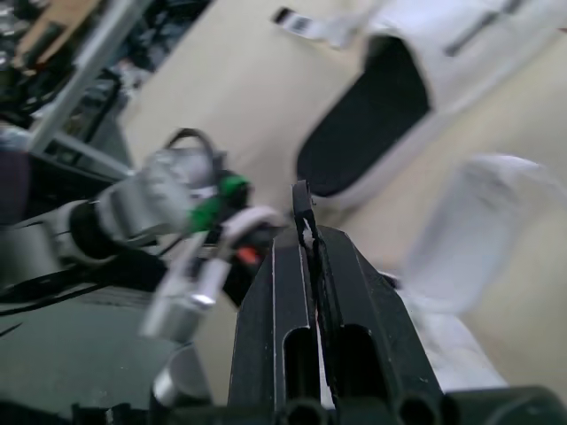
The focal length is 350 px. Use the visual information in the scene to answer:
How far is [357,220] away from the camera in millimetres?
241

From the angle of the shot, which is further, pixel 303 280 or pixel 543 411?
pixel 303 280

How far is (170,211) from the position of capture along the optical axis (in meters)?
0.263

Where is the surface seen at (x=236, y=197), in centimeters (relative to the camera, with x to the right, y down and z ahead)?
(-3.4, -1.2, 25.6)

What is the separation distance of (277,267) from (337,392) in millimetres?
27

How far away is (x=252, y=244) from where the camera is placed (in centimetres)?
23.5

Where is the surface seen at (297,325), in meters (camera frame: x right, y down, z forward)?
(0.002, 0.020, 0.061)

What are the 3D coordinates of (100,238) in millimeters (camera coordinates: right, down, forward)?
(-165, 22, 311)

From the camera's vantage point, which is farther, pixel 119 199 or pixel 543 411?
pixel 119 199

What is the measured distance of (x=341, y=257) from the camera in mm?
76

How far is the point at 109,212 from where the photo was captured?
297 mm

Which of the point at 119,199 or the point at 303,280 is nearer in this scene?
the point at 303,280

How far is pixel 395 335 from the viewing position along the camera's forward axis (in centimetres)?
6.1

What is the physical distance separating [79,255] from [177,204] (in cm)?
12.8

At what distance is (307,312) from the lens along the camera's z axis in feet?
0.208

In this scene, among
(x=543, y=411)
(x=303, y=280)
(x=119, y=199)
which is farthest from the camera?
(x=119, y=199)

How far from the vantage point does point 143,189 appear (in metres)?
0.279

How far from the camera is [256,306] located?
68 millimetres

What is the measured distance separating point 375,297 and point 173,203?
22.0 centimetres

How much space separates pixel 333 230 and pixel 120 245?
10.84 inches

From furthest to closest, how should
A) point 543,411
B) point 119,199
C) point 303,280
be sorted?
point 119,199 → point 303,280 → point 543,411

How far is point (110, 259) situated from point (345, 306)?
320 millimetres

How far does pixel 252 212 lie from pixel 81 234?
17.2cm
